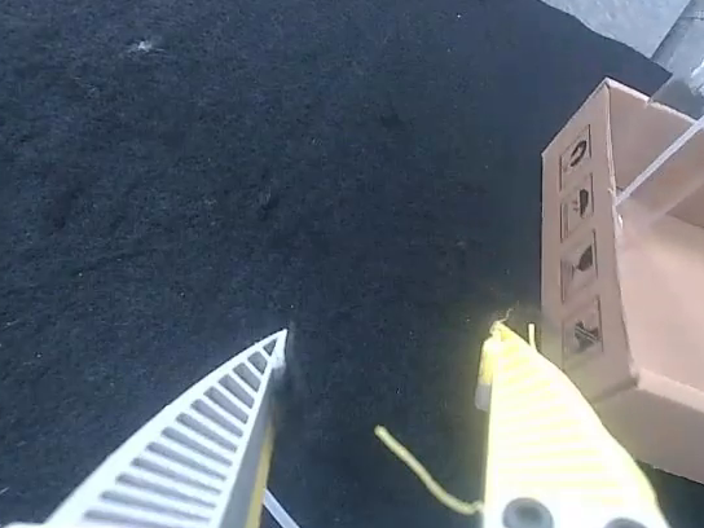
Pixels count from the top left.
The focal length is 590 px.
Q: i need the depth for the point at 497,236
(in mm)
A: 288
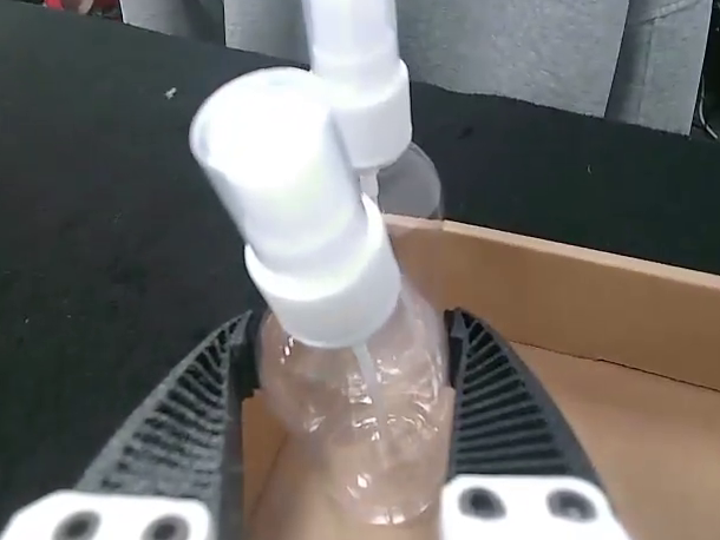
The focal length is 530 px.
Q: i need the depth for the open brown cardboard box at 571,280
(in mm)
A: 186
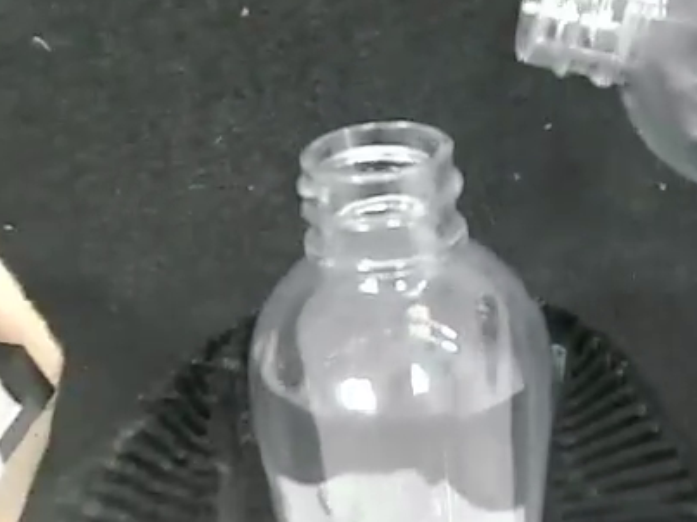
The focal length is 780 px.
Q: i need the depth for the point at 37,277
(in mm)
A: 158
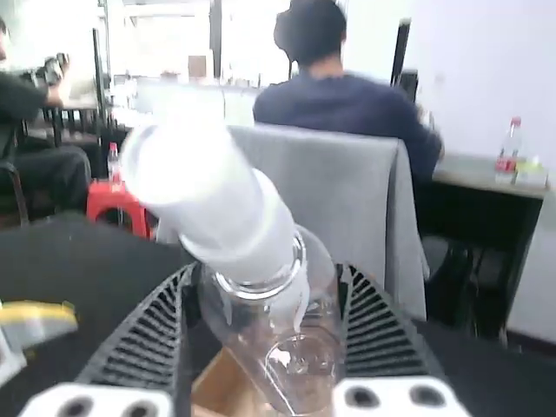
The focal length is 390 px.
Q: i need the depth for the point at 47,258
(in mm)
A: 575
